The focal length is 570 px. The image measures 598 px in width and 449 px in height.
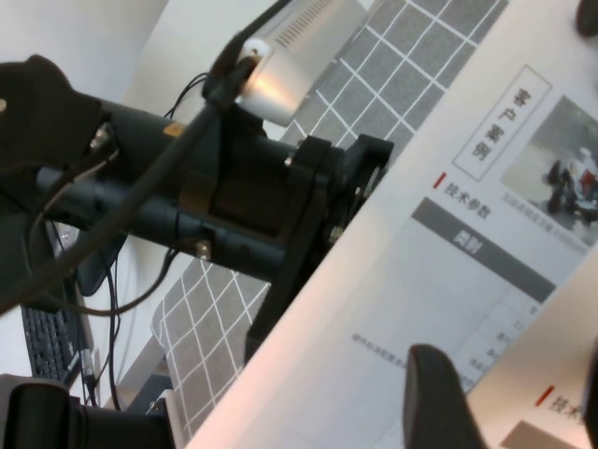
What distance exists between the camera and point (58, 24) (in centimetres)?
103.6

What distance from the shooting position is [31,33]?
1.023m

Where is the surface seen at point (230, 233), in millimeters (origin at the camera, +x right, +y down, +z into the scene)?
(-28, -1, 237)

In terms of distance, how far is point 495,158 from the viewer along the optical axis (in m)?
0.153

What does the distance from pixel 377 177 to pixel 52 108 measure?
0.493 feet

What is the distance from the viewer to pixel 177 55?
95.3 cm

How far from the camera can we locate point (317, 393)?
15.7 centimetres

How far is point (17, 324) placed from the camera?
3.444 ft

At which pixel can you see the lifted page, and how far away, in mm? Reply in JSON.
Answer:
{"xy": [420, 253], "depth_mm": 153}

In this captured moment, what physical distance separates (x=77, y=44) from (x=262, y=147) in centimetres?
96.7

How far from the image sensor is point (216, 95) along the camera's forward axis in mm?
177

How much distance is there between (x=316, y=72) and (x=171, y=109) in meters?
0.737

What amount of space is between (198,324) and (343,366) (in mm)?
466

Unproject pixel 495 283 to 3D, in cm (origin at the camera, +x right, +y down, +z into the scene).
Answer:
(5.5, 1.3, 15.7)

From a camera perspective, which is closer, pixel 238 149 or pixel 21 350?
pixel 238 149

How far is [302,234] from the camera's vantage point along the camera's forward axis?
0.223 meters

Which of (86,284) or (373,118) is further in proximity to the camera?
(86,284)

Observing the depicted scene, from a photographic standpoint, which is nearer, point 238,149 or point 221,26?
point 238,149
